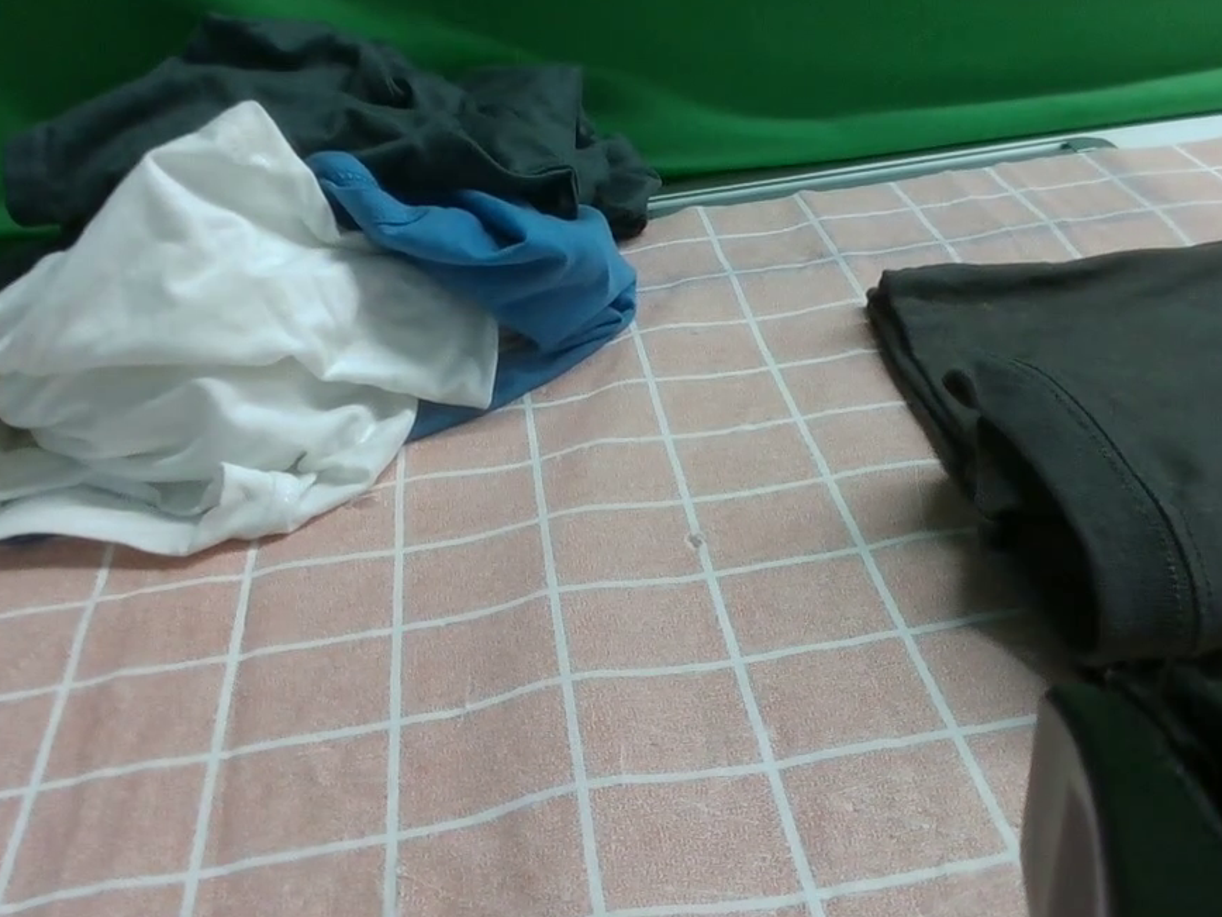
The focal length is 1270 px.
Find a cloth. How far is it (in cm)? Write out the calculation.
Location: (159, 406)
Edge pixels: (59, 252), (260, 534)
Size in pixels = sqrt((260 - 59)^2 + (534 - 252)^2) = 346 px
Actual size: about 11.5 cm
Distance from the camera = focal length * actual size / size in pixels = 1270 * 11.5 / 346 = 42.2 cm
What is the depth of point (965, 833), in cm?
29.8
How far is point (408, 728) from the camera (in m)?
0.342
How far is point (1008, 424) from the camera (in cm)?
35.9
